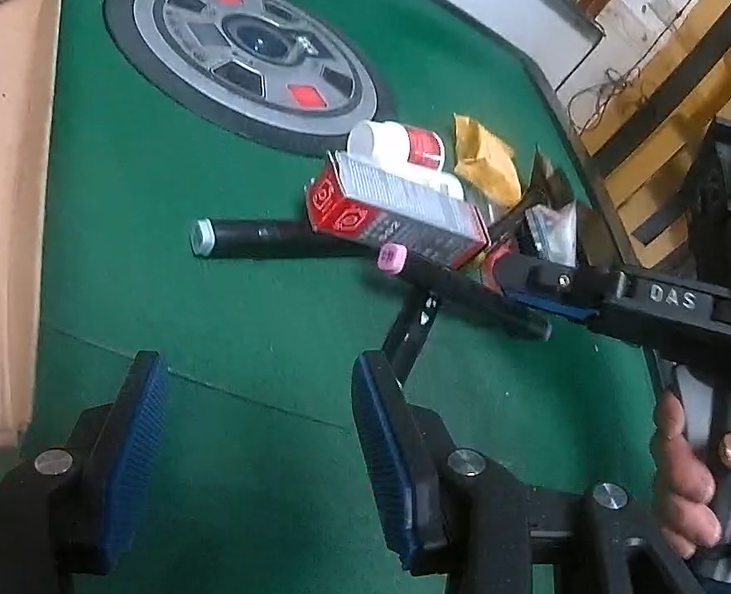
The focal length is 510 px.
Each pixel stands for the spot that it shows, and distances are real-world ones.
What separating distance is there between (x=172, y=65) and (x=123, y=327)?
0.554 ft

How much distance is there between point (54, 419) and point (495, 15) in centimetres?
153.9

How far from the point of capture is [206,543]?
142 millimetres

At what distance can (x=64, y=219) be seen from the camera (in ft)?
0.543

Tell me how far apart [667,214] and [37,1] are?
5.955ft

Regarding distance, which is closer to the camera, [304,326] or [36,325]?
[36,325]

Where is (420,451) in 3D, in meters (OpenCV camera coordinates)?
(0.010, 0.025, 0.080)

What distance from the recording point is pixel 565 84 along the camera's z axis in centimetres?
150.9

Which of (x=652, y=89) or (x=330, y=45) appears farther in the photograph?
(x=652, y=89)

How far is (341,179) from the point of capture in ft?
0.683

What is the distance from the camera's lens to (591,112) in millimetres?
1590

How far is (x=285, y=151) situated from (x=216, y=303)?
112 mm

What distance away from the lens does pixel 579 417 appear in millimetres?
301

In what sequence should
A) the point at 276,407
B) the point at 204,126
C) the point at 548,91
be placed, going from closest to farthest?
1. the point at 276,407
2. the point at 204,126
3. the point at 548,91

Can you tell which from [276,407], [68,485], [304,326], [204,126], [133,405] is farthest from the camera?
[204,126]

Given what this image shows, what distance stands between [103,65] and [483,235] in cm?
21.8

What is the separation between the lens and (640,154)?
148.7cm

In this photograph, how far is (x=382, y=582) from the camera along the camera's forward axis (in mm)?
171

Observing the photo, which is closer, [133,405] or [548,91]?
[133,405]

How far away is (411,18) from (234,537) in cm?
57.4

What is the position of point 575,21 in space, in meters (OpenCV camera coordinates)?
(0.710, -0.817, 1.327)

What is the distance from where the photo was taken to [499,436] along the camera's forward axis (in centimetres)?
24.9

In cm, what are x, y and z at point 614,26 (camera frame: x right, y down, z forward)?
(86.6, -82.1, 133.8)
